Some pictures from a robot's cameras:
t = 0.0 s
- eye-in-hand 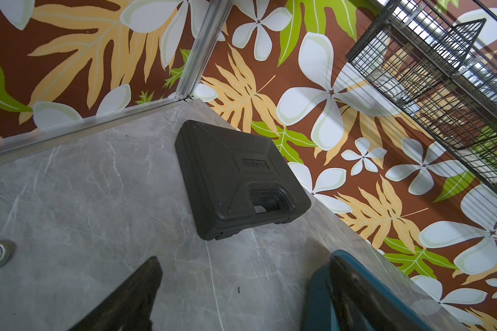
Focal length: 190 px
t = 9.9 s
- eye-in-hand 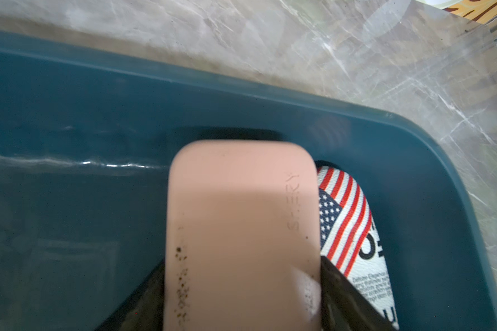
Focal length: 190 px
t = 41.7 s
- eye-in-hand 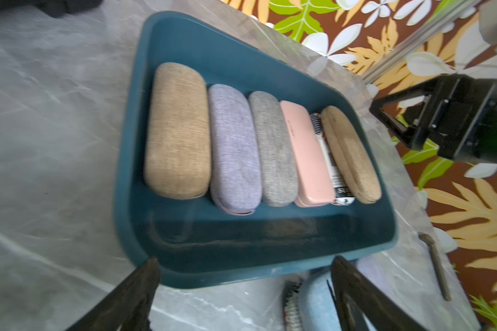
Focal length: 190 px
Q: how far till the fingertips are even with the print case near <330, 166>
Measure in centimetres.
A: roughly 20.5 centimetres
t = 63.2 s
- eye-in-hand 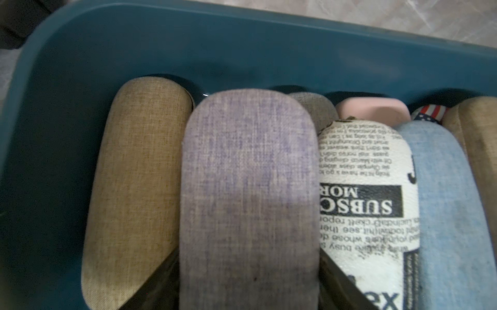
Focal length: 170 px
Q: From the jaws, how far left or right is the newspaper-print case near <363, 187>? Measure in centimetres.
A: right by 5.9 centimetres
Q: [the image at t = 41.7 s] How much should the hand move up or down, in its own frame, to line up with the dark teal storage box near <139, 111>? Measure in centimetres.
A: up by 5.5 centimetres
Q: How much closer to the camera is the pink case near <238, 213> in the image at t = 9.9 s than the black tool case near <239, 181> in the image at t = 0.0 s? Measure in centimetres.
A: 21.1 centimetres
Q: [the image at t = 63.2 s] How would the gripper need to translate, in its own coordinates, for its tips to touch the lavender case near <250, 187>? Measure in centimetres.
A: right by 0.1 centimetres, up by 4.5 centimetres, back by 0.6 centimetres
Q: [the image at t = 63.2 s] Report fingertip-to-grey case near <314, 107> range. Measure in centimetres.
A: roughly 10.7 centimetres
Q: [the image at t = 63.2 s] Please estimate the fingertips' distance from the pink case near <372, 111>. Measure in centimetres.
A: roughly 14.6 centimetres
